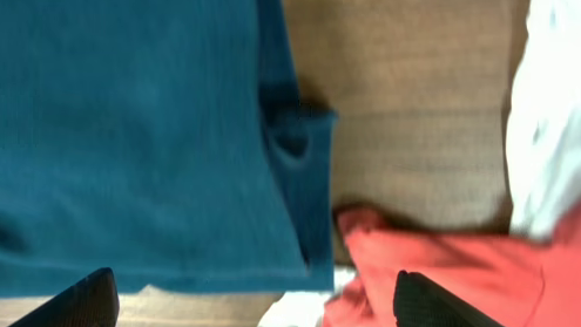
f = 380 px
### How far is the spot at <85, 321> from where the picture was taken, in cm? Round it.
Around 8 centimeters.

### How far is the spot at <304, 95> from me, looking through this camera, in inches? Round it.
Around 7 inches.

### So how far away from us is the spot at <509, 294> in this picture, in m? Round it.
Around 0.19 meters.

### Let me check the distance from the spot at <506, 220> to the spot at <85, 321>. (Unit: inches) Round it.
Around 7 inches.

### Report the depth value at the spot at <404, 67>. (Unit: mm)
Around 166 millimeters.

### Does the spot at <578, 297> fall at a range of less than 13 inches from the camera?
Yes.

